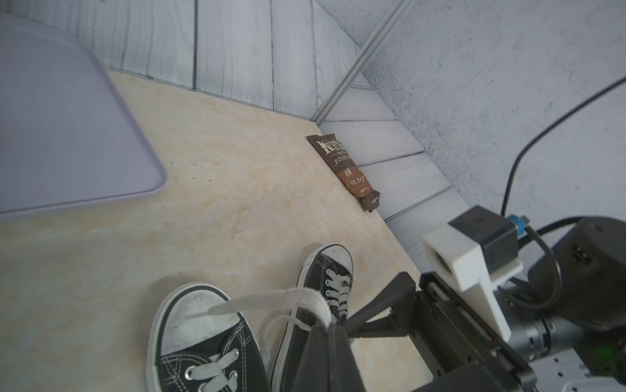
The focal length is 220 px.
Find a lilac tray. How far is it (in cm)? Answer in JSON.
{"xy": [79, 157], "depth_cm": 23.6}
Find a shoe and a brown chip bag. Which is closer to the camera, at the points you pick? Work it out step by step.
Shoe: pixel (203, 349), depth ≈ 19.4 cm
Brown chip bag: pixel (329, 147), depth ≈ 67.3 cm
Depths: 19.4 < 67.3
Closer: shoe
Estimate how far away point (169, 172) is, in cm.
29.9
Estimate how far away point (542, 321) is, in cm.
17.0
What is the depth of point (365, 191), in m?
0.657
